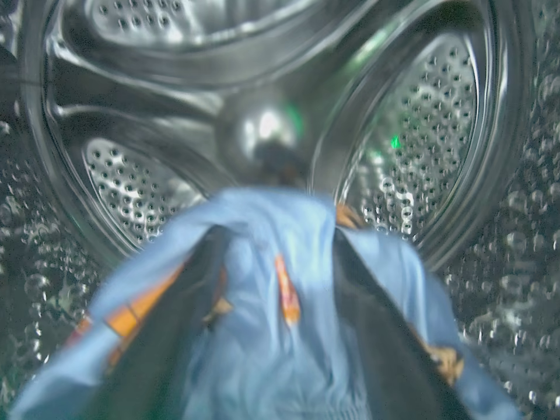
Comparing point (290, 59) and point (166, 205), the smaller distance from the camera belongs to point (290, 59).
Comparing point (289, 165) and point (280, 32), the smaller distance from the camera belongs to point (280, 32).
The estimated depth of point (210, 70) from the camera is 0.29 m.
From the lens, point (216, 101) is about 0.31 m away.
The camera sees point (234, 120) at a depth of 0.31 m.
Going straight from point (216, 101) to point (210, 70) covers 0.03 m.
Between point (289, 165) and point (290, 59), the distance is 0.11 m.
